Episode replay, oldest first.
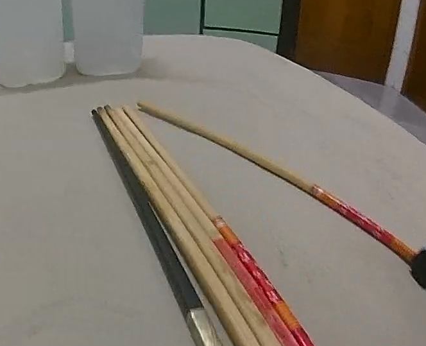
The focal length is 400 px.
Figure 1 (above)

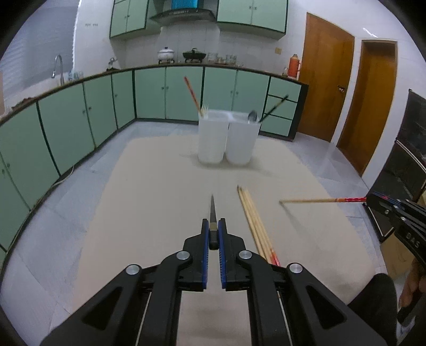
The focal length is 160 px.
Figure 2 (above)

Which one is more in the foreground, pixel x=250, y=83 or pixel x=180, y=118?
Pixel x=250, y=83.
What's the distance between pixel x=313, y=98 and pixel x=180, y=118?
198 cm.
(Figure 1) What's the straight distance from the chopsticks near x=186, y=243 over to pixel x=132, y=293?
3 cm.
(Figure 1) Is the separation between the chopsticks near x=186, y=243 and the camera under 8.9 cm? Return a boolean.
False
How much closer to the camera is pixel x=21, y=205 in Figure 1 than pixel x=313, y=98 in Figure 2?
171 cm.
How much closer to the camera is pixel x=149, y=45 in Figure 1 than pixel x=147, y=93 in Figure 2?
126 cm.
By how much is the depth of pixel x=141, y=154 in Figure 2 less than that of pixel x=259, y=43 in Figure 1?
148 cm.
